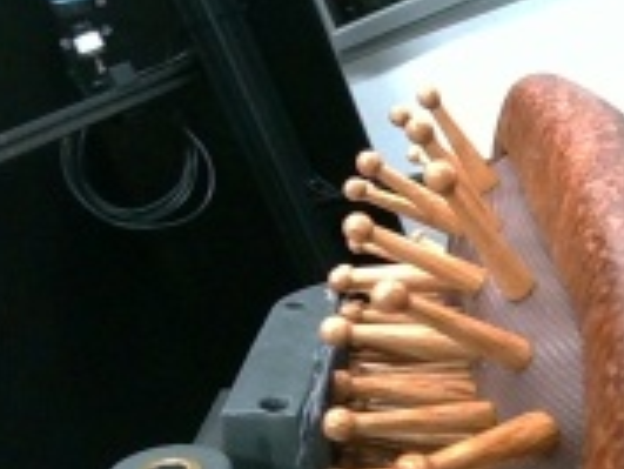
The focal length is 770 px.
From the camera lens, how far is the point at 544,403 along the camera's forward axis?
8.2 cm

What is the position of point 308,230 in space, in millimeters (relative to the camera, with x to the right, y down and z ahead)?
(-2, -5, 1479)

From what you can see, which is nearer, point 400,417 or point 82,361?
point 400,417

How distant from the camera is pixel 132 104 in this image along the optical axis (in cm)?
139.5

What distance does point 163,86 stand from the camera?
143.1cm

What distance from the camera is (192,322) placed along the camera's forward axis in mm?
1503

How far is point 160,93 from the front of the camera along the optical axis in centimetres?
143.0

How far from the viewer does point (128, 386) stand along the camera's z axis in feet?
4.668

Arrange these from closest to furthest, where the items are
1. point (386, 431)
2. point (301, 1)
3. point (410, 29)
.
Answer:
point (386, 431), point (301, 1), point (410, 29)

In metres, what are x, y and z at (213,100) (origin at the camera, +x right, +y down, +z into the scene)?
(-0.176, -0.247, 1.494)

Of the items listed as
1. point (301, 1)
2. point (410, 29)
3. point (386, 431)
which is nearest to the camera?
point (386, 431)

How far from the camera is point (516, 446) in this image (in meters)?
0.079

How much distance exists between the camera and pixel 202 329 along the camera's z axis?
1.514 metres

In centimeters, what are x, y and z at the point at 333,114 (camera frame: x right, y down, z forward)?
(4.4, -21.5, 141.8)

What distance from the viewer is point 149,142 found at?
1.486 metres

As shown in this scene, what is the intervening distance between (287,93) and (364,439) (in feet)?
4.558

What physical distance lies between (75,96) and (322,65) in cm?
42.1

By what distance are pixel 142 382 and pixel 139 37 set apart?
61.2 cm

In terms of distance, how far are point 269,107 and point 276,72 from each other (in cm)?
6.4

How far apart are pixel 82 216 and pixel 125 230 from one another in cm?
7.7

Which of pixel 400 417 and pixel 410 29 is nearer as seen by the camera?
pixel 400 417

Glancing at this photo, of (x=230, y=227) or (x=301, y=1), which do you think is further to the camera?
(x=230, y=227)

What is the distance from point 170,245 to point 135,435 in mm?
355
